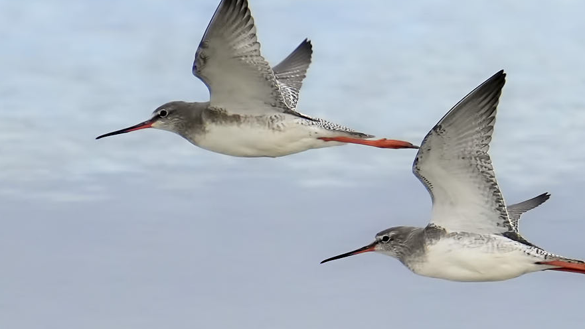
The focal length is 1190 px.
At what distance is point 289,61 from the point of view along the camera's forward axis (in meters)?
18.3

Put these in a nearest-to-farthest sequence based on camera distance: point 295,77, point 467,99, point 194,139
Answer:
point 467,99 → point 194,139 → point 295,77

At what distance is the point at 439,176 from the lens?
519 inches

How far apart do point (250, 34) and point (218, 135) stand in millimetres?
1459

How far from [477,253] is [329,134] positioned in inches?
98.9

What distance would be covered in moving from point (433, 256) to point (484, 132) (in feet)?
4.97

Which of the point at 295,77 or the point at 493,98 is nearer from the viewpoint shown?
the point at 493,98

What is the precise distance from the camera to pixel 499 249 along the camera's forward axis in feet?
42.6

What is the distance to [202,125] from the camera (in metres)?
15.0

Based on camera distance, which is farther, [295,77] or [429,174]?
[295,77]

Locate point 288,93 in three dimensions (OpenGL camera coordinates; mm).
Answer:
(-58, 1045, -17465)

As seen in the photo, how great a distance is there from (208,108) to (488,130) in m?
3.83

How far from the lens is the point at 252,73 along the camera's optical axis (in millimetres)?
14330

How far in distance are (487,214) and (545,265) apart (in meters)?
0.86

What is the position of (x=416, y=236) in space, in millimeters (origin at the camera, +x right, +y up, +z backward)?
(1414, -820, -13605)

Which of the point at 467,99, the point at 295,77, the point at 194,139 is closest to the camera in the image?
the point at 467,99

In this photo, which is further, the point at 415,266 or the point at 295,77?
the point at 295,77

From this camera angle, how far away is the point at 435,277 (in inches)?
528

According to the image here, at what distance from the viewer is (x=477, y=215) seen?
1332cm

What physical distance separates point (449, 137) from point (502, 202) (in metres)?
0.99

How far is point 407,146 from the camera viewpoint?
14.9 m

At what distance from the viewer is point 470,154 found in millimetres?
12941

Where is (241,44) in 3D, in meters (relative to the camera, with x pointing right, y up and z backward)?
(-0.61, 1.43, -14.17)
